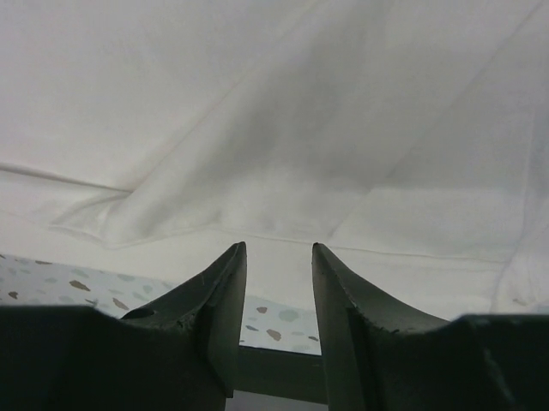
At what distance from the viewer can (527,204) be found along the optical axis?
6.36 inches

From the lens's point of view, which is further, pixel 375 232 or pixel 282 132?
pixel 375 232

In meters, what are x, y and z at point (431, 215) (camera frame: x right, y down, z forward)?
(0.079, 0.002, 0.177)

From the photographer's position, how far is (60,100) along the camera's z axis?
17.0 cm

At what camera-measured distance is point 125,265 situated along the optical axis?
0.270m

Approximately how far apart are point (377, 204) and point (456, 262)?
66 millimetres

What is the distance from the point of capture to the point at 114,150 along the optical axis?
0.186m

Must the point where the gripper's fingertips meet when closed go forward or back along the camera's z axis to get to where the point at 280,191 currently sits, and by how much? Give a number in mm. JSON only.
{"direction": "forward", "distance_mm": 35}

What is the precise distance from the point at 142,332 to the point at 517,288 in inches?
9.09

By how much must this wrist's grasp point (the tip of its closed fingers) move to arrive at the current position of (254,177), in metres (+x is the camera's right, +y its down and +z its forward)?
(-0.013, -0.036, 0.032)

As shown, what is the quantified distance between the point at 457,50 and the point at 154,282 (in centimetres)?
26.2

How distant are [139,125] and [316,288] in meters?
0.120

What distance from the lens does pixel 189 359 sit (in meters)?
0.061

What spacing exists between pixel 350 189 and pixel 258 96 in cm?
6.6

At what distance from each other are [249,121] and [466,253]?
141mm

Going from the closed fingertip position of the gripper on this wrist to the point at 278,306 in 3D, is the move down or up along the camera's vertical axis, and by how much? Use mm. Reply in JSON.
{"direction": "down", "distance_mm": 58}

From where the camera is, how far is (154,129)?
17.1 cm

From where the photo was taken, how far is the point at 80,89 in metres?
0.163

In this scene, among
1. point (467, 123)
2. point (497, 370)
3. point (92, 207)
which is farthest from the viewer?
point (92, 207)

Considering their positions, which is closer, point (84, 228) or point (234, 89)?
point (234, 89)

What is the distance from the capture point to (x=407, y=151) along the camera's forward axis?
154mm

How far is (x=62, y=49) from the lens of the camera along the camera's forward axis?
0.493 ft

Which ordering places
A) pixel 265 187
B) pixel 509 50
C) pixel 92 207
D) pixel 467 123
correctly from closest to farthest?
pixel 509 50 → pixel 467 123 → pixel 265 187 → pixel 92 207

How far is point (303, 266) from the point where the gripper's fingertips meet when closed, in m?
0.082

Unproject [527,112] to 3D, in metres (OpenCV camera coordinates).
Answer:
(0.098, -0.039, 0.132)

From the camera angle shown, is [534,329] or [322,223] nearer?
[534,329]

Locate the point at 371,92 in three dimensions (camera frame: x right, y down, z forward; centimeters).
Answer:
(3.7, -4.9, 13.9)
